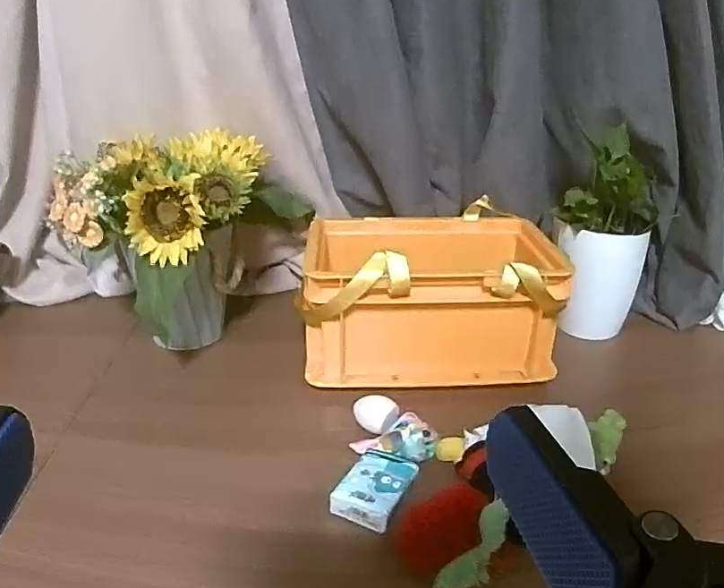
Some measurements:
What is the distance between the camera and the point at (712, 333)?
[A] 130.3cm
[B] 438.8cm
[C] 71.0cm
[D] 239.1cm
C
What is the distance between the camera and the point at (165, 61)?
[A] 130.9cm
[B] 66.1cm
B
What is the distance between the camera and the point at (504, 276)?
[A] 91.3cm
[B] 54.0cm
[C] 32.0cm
B
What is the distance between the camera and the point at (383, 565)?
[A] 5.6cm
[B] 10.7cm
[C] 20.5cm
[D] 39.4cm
D
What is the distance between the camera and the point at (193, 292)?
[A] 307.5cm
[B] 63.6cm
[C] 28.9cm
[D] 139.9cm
B
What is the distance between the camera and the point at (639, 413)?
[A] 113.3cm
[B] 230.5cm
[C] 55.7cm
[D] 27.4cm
C
